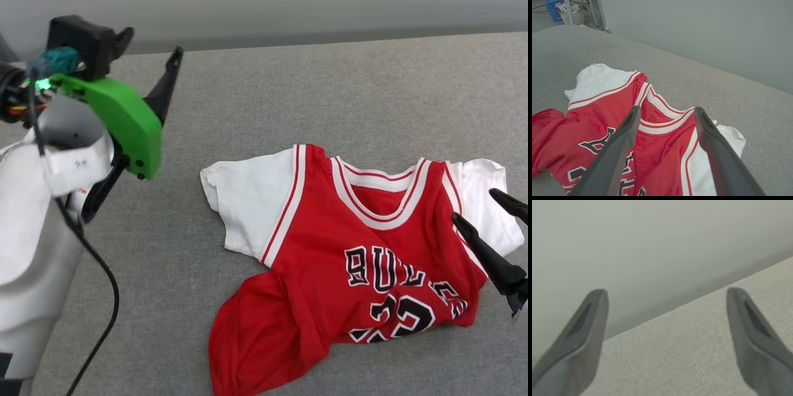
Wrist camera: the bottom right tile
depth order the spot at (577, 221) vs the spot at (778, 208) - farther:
spot at (778, 208)
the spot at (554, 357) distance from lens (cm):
7.6
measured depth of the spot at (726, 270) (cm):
67.6
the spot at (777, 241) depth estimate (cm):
67.7
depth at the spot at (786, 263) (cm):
46.6
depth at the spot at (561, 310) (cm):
57.7
